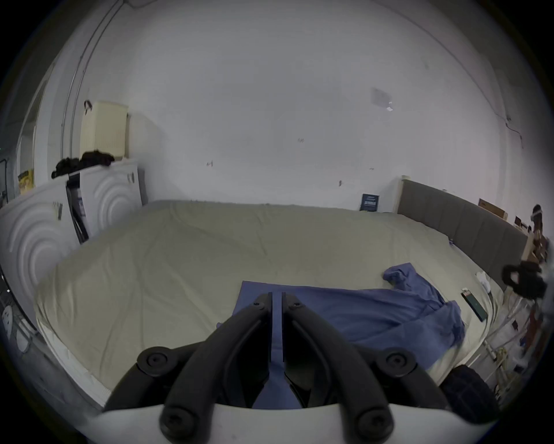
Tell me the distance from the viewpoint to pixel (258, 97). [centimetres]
92.5 cm

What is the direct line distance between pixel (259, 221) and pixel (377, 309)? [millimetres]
629 mm

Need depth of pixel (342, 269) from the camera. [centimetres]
48.5 cm

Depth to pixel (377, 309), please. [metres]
0.324 m

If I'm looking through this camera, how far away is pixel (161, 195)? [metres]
1.140 m

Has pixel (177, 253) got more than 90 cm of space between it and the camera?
No

